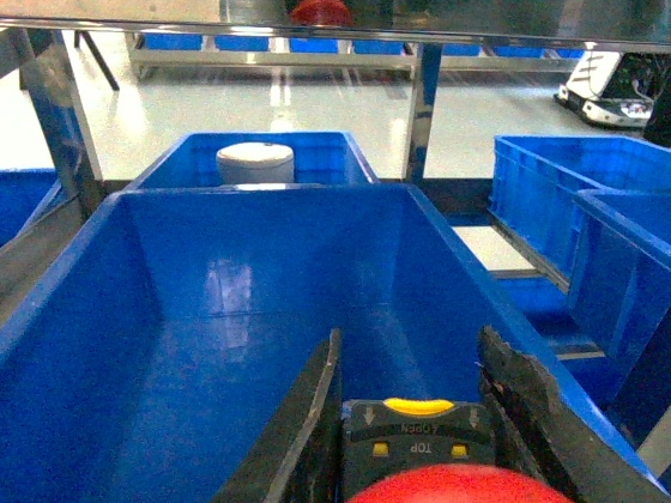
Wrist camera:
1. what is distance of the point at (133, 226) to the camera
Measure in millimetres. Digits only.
576
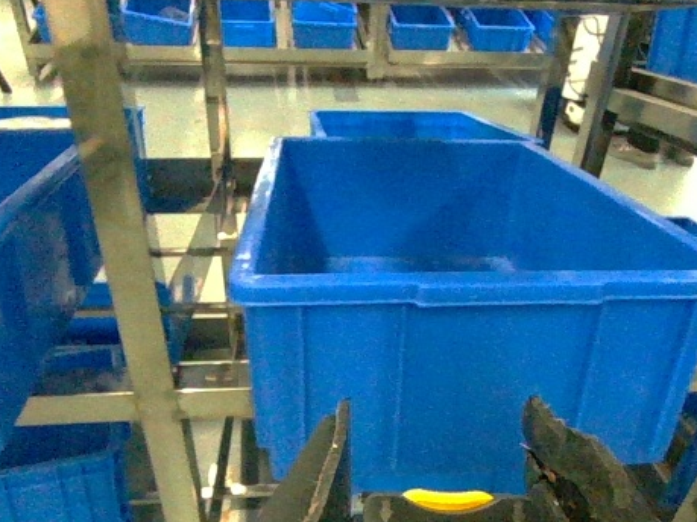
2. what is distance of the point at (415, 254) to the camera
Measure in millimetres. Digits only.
884
